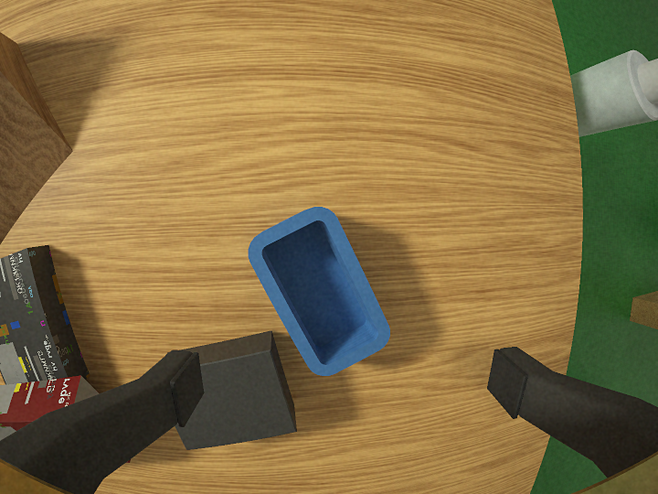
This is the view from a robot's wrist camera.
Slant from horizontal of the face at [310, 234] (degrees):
0 deg
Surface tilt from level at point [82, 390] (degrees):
90 deg
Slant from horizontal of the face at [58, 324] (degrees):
90 deg
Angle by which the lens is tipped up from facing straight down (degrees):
9 deg
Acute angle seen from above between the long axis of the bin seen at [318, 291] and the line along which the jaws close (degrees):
63 deg
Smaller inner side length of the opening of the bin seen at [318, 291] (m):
0.039 m
